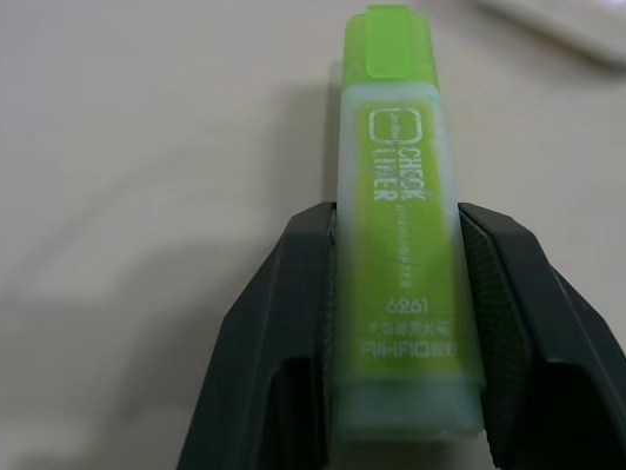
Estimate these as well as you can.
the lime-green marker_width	0.9 inches.
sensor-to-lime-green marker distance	3.6 inches.
